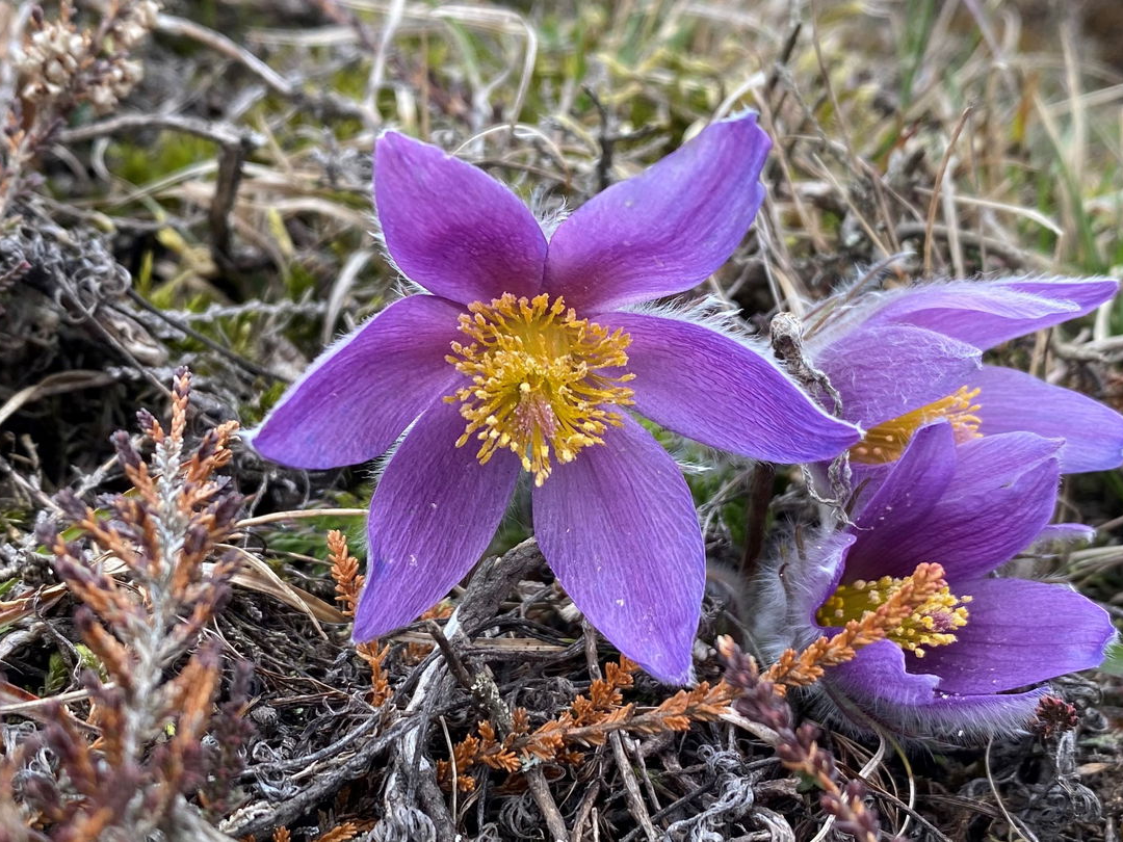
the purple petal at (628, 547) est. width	0.7 inches
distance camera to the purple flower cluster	6.5 inches
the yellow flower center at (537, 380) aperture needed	0.8 inches
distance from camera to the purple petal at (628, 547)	6.3 inches
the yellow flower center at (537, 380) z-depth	6.4 inches
